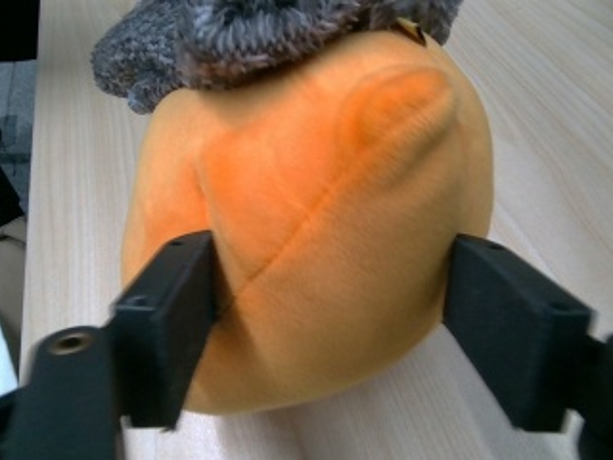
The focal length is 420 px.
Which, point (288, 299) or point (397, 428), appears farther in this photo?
point (397, 428)

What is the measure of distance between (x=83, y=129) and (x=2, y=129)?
4.255 feet

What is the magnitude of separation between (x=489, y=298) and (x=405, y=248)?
1.9 centimetres

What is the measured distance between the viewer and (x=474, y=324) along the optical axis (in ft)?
0.288

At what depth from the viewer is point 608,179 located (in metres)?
0.209

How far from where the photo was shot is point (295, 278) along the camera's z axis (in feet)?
0.274

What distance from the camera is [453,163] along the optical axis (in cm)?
8.5

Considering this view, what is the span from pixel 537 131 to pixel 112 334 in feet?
0.776

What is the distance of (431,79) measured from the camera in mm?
79

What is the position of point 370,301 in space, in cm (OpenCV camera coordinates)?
(1.3, 1.5, 8.7)

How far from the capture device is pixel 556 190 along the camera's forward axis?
0.207 metres

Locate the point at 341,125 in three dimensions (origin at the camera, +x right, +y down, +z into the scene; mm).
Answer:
(8, -24, 95)

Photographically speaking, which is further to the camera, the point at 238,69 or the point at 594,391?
the point at 238,69

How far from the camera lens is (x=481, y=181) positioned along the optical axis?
10.1cm

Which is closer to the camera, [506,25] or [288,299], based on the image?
[288,299]

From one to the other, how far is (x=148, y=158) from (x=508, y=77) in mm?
231

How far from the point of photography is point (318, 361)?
0.294 ft

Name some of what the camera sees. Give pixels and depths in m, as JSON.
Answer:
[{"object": "single orange plush ball", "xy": [315, 219], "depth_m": 0.081}]
